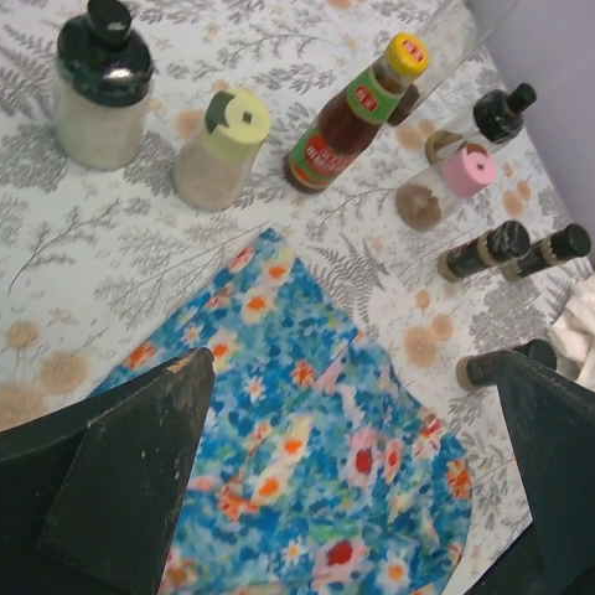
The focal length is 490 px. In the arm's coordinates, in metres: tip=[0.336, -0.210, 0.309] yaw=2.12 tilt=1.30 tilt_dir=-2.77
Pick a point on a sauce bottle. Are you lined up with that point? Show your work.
Sauce bottle: at (352, 117)
Going straight down, the gripper lands at: (164, 437)
Gap right in the image ≈ 0.087 m
Gap up in the image ≈ 0.249 m
Image right, in the arm's axes = (cos(yaw), sin(yaw)) = (cos(2.12), sin(2.12)) = (-0.522, 0.853)
Image up, in the arm's axes = (-sin(yaw), cos(yaw)) = (-0.853, -0.522)
Move = gap right × image right + gap up × image up = 0.087 × (-0.522, 0.853) + 0.249 × (-0.853, -0.522) = (-0.258, -0.056) m
Goal = tip + move = (0.336, -0.210) + (-0.258, -0.056) = (0.078, -0.266) m
Length of the move = √((-0.258)² + (-0.056)²) = 0.264 m
Lined up (within 0.02 m)? 0.264 ≥ 0.02, so no
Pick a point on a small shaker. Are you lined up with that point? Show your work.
Small shaker: at (501, 244)
Going straight down, the gripper lands at: (164, 437)
Gap right in the image ≈ 0.276 m
Gap up in the image ≈ 0.194 m
Image right, in the arm's axes = (cos(yaw), sin(yaw)) = (cos(2.12), sin(2.12)) = (-0.522, 0.853)
Image up, in the arm's axes = (-sin(yaw), cos(yaw)) = (-0.853, -0.522)
Move = gap right × image right + gap up × image up = 0.276 × (-0.522, 0.853) + 0.194 × (-0.853, -0.522) = (-0.310, 0.134) m
Goal = tip + move = (0.336, -0.210) + (-0.310, 0.134) = (0.026, -0.076) m
Length of the move = √((-0.310)² + 0.134²) = 0.338 m
Lined up (within 0.02 m)? 0.338 ≥ 0.02, so no
